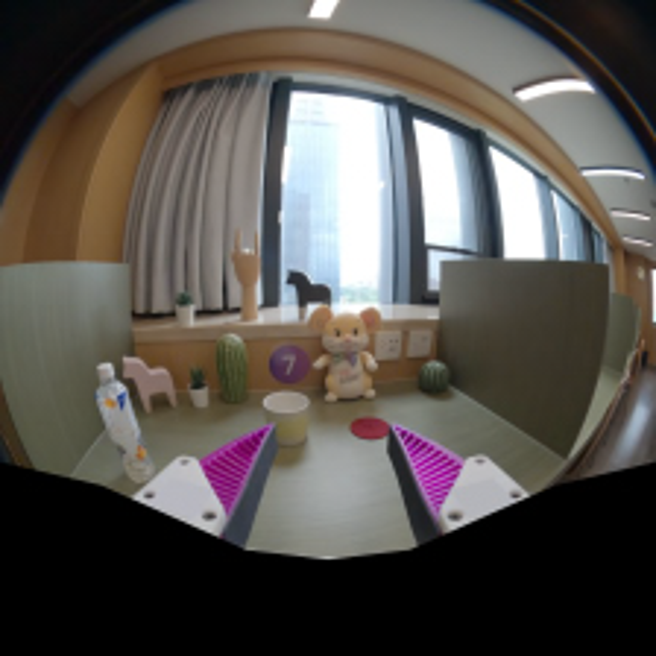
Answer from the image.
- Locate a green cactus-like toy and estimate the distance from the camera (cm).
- (232, 367), 61.2 cm
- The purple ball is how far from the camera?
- 73.4 cm
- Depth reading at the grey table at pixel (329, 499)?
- 33.3 cm
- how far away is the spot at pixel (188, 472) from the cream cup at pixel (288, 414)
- 38.9 cm
